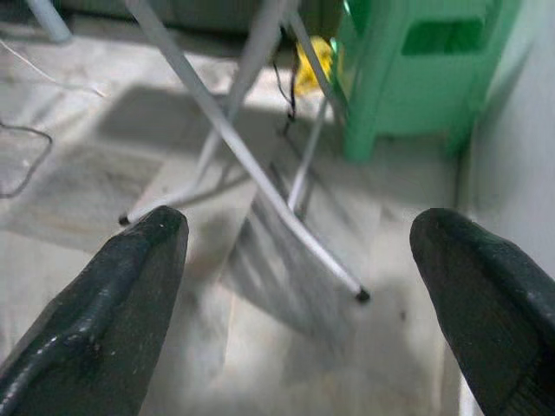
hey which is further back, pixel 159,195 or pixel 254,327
Pixel 159,195 lies farther out.
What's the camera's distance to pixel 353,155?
It's 0.95 metres away.
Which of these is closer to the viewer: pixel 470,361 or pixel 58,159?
Pixel 470,361 is the nearer one.
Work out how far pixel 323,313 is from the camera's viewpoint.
Roughly 0.74 metres.
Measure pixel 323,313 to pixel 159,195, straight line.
It's about 0.51 metres.
